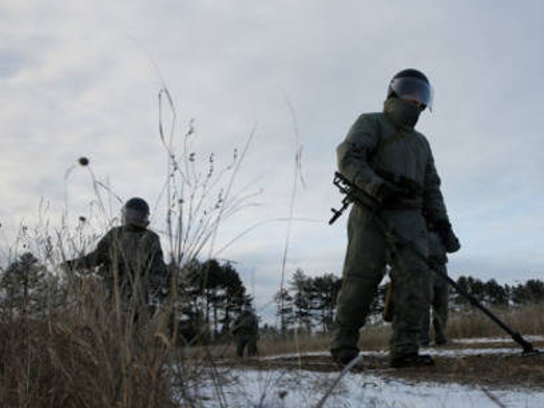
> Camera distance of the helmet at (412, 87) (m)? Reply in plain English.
It's roughly 4.25 metres from the lens.
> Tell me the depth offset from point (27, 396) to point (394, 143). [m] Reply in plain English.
Around 2.12 metres deeper.
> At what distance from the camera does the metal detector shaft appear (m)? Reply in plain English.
About 3.87 metres.
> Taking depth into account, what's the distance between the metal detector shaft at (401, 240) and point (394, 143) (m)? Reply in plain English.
0.68 metres
